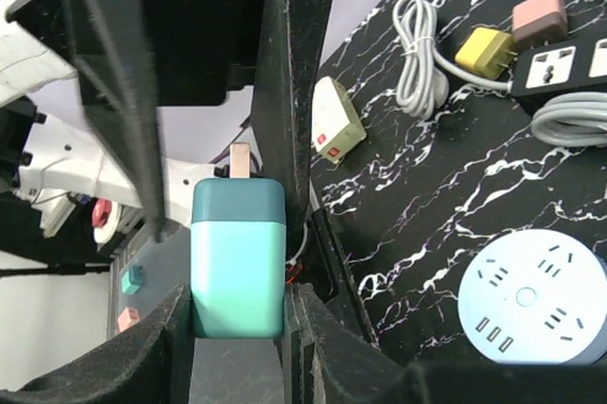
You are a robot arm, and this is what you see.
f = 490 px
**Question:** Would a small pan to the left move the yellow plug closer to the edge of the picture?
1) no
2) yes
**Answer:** 2

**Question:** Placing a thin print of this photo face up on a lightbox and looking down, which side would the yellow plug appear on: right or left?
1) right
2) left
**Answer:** 1

